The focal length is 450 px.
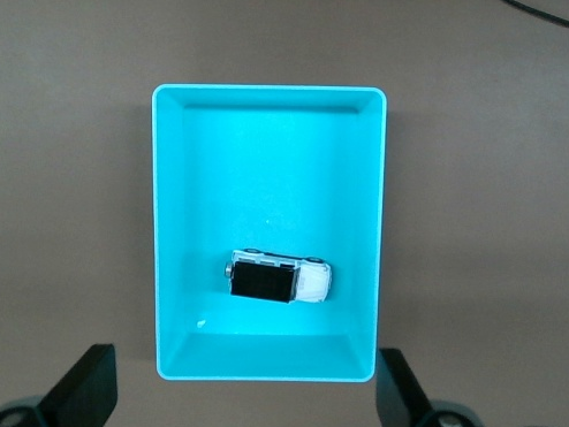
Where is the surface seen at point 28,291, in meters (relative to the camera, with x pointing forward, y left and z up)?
(0.568, 0.329, -0.100)

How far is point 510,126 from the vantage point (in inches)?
21.55

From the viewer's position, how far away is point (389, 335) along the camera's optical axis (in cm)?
58.2

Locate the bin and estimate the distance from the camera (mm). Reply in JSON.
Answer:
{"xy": [267, 90], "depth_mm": 449}

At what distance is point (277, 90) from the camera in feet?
1.468

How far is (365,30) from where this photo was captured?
529mm

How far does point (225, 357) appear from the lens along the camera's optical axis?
1.733 ft

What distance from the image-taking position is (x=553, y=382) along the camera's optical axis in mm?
594

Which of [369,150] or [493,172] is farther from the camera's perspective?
[493,172]

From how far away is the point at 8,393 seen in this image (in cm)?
58.7

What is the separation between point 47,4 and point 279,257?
0.412 m

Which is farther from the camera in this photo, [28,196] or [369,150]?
[28,196]

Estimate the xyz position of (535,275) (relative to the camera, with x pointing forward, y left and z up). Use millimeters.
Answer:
(574, -321, -80)

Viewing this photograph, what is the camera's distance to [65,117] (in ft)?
1.762

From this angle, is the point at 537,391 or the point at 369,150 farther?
the point at 537,391

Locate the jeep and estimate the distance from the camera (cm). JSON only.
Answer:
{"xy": [279, 279], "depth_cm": 49.9}

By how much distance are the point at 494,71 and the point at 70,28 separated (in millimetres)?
518

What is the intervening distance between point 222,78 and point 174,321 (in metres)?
0.301

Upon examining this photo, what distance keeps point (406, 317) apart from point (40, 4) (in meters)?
0.594
